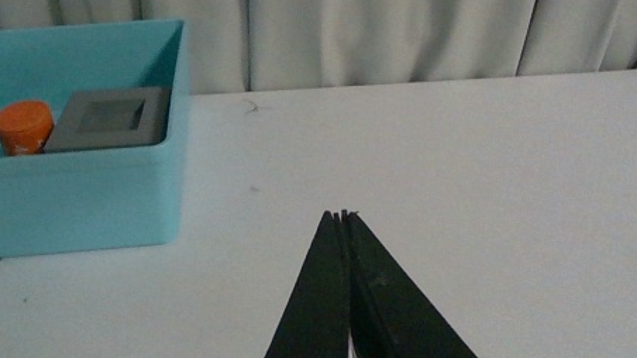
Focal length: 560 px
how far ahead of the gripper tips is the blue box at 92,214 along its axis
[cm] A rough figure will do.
Approximately 25 centimetres.
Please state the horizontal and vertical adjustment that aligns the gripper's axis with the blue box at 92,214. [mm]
The gripper should go 148 millimetres left and 225 millimetres down.
